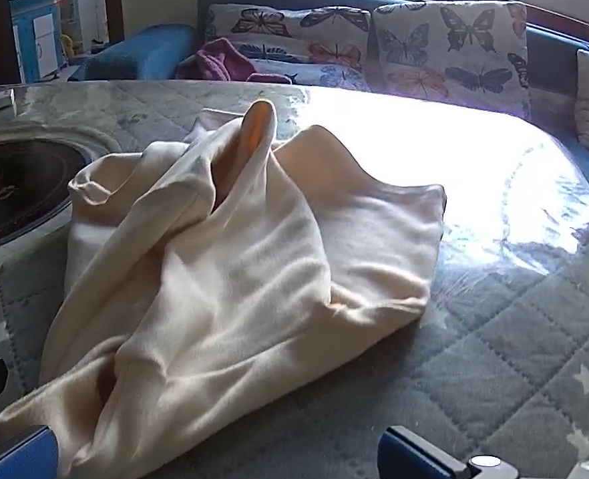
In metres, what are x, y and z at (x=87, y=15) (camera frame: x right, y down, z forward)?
(-1.717, -2.054, 3.807)

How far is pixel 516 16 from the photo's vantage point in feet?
5.41

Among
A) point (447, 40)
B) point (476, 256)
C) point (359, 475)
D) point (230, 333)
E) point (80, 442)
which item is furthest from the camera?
point (447, 40)

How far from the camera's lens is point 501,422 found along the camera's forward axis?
0.21m

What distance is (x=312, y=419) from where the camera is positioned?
20.1 centimetres

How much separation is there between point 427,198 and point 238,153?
0.487 feet

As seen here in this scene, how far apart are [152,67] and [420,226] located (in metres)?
1.27

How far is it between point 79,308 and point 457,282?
217 millimetres

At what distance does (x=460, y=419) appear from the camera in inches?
8.12

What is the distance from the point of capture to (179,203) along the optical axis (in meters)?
0.22

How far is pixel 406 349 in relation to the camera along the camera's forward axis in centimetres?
24.3

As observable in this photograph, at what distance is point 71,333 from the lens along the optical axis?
18.8 cm

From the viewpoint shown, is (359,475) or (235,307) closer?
(359,475)

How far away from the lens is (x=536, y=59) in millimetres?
1749

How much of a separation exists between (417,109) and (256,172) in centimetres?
37.9

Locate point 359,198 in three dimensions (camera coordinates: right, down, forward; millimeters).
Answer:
(48, -31, 364)

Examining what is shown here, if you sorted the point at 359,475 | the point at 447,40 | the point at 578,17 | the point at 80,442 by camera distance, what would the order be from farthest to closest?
the point at 578,17 → the point at 447,40 → the point at 359,475 → the point at 80,442

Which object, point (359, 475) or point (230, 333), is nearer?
point (359, 475)

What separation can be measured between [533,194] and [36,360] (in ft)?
1.39

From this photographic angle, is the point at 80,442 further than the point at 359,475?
No

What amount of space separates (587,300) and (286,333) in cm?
22.1

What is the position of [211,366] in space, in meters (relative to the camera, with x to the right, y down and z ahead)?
(-0.034, 0.052, 0.196)

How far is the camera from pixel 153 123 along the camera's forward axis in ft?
1.63
